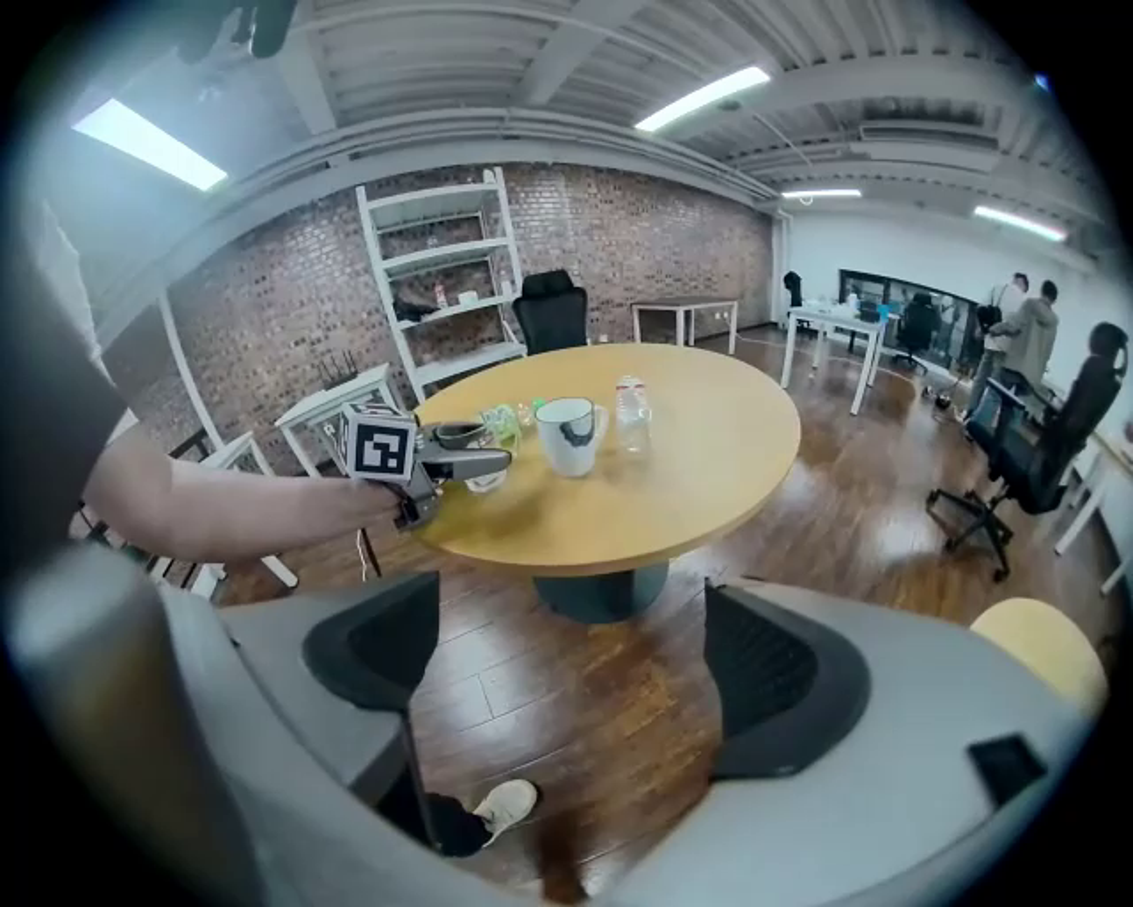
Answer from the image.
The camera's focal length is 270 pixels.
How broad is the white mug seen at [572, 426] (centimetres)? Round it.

Around 8 cm across.

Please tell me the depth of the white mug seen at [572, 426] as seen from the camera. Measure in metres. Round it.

Approximately 0.32 m.

